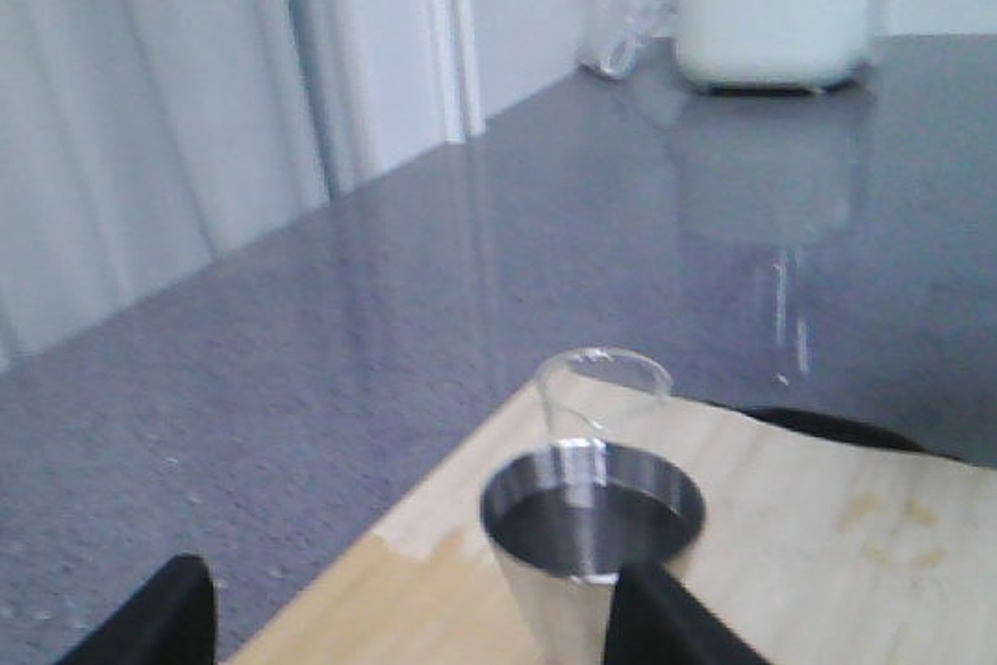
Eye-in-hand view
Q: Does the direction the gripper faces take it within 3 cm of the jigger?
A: no
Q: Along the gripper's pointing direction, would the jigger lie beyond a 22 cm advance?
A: no
